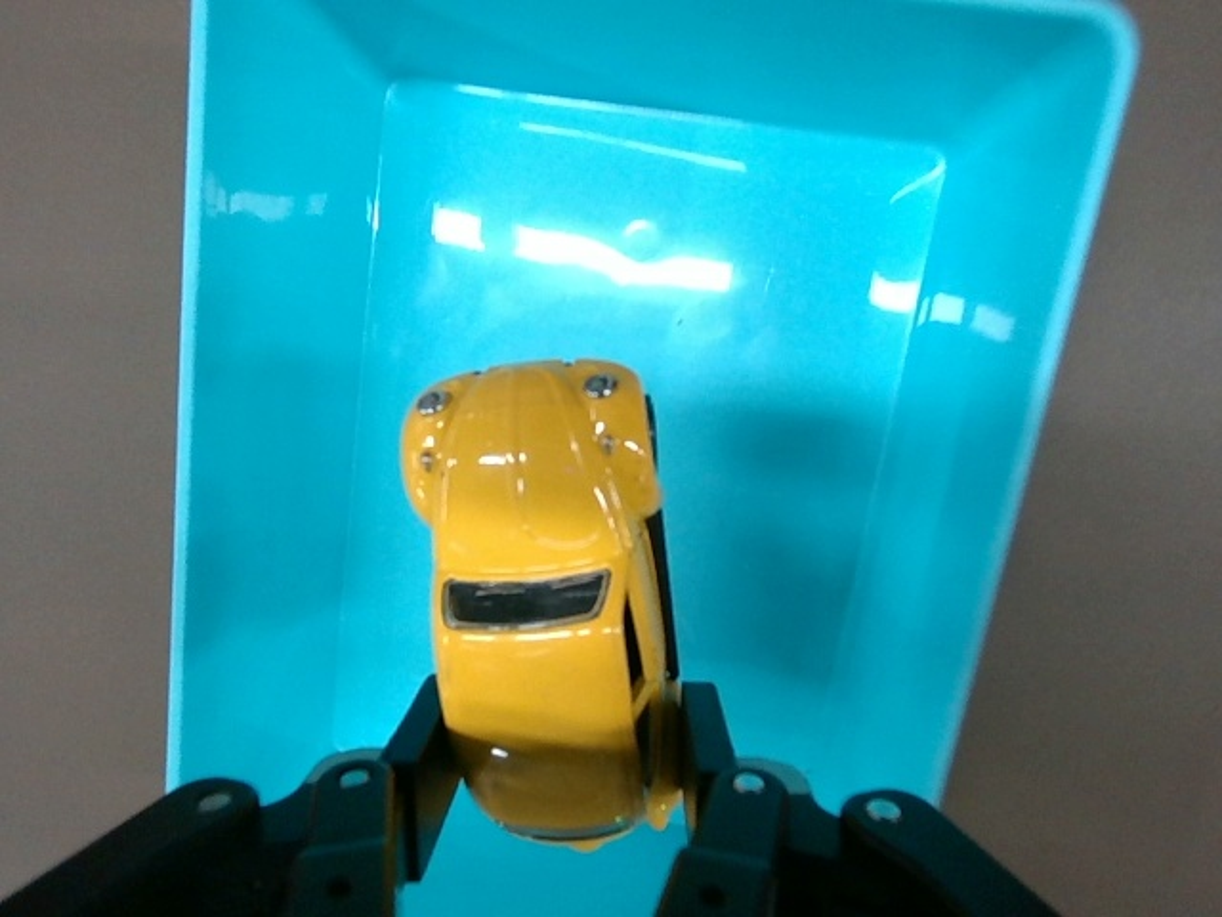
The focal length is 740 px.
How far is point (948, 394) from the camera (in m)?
0.255
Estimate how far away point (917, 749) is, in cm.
23.7
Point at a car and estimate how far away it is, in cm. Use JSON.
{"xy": [537, 593], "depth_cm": 12.6}
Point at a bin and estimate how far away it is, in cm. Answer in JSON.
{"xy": [1033, 423], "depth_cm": 20.3}
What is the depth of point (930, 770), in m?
0.226
